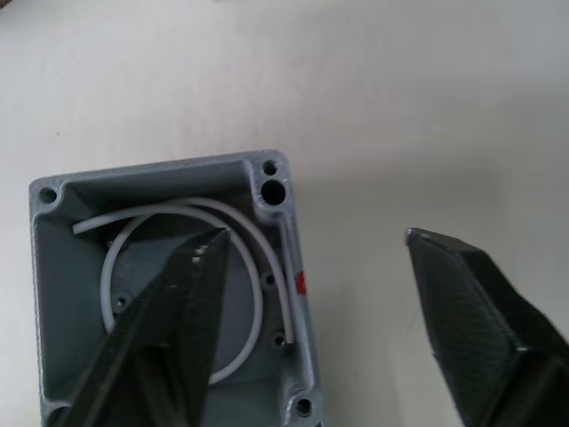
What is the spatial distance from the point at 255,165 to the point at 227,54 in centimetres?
7.3

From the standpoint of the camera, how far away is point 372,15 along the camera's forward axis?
15.4cm

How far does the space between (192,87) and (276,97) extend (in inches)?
1.38

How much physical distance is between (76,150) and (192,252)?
0.314ft

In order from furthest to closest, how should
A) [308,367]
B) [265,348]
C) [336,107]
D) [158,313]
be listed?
[336,107] > [265,348] > [308,367] > [158,313]

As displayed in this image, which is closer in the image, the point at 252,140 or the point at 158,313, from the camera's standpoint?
the point at 158,313

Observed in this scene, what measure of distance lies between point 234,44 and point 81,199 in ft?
0.29

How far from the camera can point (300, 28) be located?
151 mm

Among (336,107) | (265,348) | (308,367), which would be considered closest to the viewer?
(308,367)

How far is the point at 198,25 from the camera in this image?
14.9 cm

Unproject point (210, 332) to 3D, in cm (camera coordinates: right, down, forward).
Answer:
(-1.6, 2.6, 7.7)

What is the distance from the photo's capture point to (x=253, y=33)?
150 mm

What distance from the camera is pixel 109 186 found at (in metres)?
0.10

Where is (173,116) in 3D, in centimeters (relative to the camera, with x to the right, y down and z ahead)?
(-4.6, -3.9, 14.3)

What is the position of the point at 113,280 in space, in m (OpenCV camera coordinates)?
(-0.056, 0.022, 0.113)

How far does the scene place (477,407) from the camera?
0.07 m

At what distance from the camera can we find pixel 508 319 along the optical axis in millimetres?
60

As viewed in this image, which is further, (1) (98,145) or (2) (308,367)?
(1) (98,145)

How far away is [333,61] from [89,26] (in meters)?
0.10

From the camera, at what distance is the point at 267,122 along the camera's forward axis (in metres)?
0.14

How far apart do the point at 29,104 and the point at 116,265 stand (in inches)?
3.22

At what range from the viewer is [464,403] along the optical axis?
0.233ft
